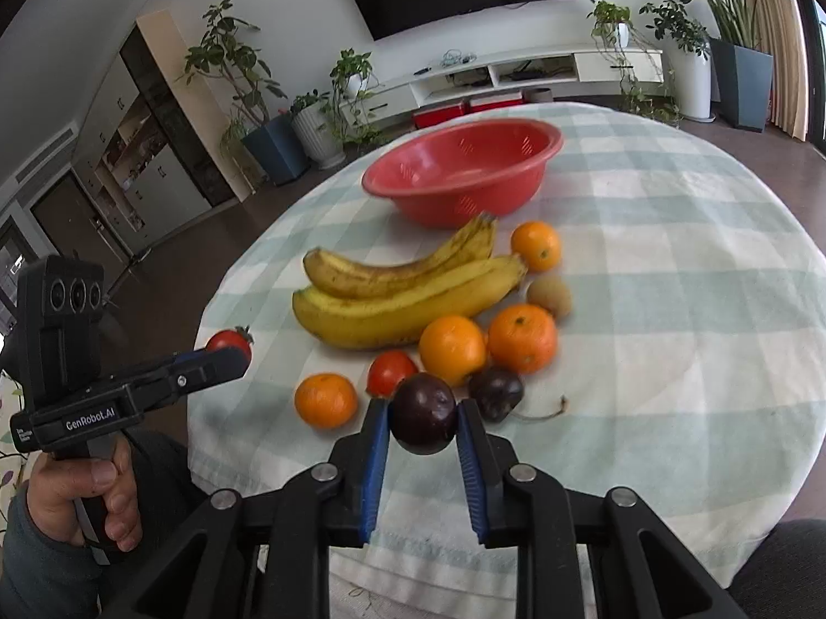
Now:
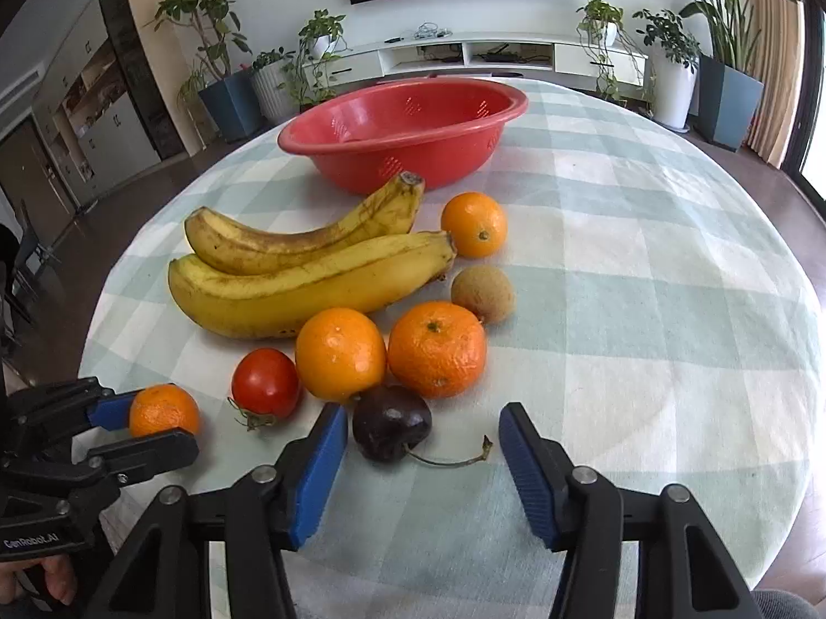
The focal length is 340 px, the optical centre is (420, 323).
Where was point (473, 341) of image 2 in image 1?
[547, 329]
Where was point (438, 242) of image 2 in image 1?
[515, 263]
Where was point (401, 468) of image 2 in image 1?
[504, 426]
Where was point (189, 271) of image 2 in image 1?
[314, 299]
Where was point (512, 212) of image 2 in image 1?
[563, 232]
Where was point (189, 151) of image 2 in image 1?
[239, 197]
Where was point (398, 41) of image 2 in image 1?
[426, 71]
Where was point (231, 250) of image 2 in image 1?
[347, 280]
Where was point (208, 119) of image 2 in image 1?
[254, 164]
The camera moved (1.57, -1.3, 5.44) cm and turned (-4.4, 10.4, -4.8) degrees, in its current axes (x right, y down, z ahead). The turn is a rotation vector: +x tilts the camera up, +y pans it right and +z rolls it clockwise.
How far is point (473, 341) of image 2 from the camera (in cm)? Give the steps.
In image 1: (547, 329)
Lens distortion: small
Corrected for the turn = (547, 329) rotated by (4.4, -10.4, 4.8) degrees = (481, 311)
Parallax in y = 311 - 341 = -30 px
Pixels from centre = 311 - 323 = -12 px
Depth = (focal length · move down - pixels from centre · move ahead) / parallax = (340 · (-1.3) - (-12) · 5.44) / (-30) = (-442 - (-65.28)) / (-30) = -376.72 / (-30) = 12.6 cm
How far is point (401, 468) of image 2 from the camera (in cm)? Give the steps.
In image 1: (504, 426)
Lens distortion: too large to triangulate
Estimated depth ≈ 12.1 cm
